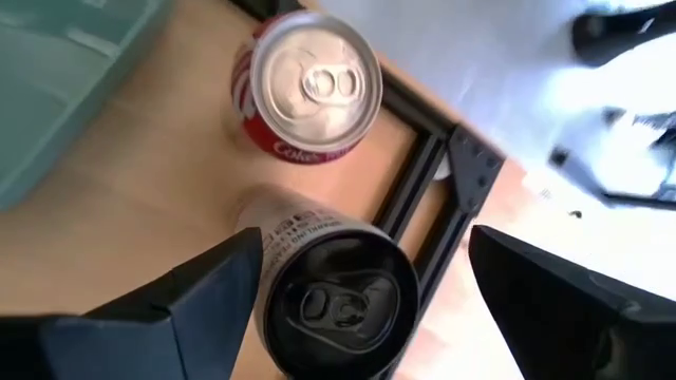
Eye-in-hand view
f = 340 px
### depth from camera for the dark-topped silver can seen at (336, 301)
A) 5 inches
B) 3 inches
A

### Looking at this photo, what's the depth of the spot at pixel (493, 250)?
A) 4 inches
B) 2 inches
A

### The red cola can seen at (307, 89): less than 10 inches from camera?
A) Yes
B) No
A

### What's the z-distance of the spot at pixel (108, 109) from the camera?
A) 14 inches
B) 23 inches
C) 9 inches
C

